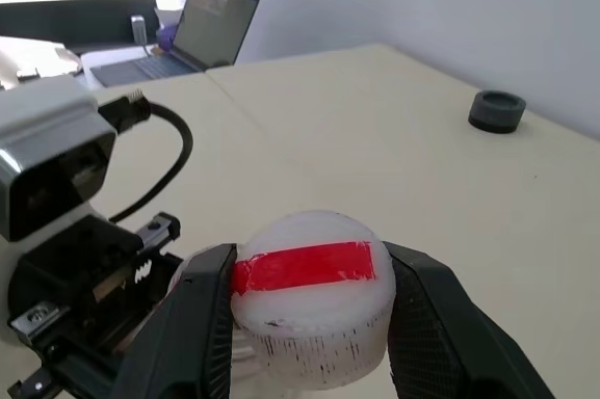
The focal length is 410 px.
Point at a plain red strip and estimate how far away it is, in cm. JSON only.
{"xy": [333, 263], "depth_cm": 8.2}
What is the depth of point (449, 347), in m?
0.06
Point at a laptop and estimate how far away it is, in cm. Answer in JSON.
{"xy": [217, 14], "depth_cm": 94.5}
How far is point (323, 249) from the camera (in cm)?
8.5
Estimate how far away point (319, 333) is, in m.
0.08
